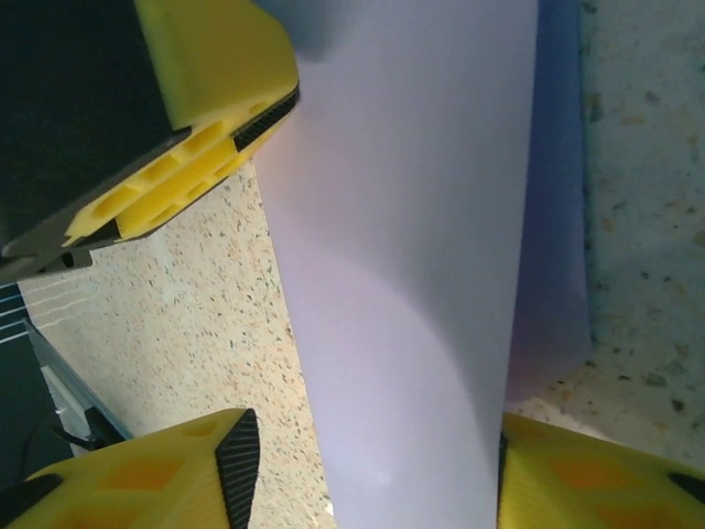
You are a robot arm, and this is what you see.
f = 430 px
Operator: Which has the larger depth value, the surface at column 171, row 73 or the surface at column 41, row 338?
Robot: the surface at column 41, row 338
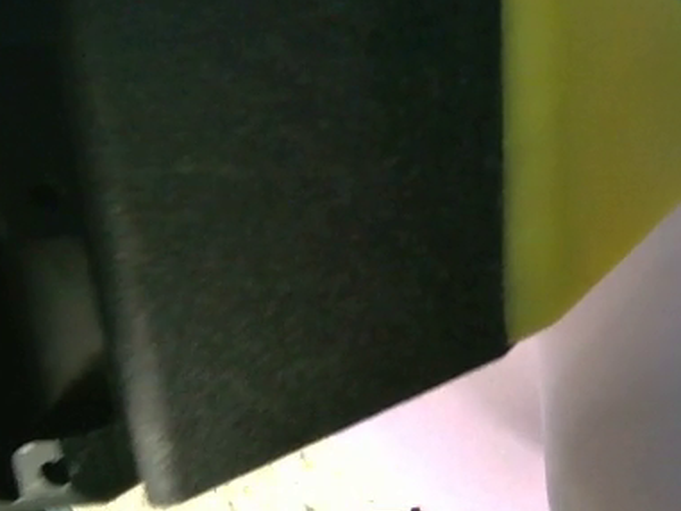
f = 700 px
Operator: Which has the larger depth value, the surface at column 540, row 386 or the surface at column 42, row 363?
Robot: the surface at column 540, row 386
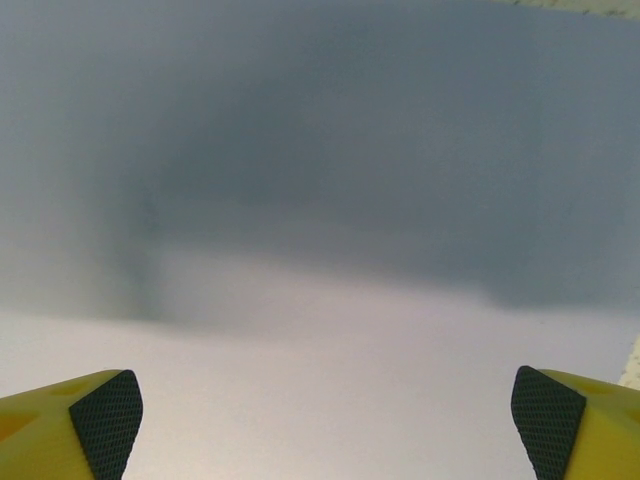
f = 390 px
Operator: Which has the larger depth value, the surface at column 486, row 302 or the surface at column 99, row 24?
Robot: the surface at column 486, row 302
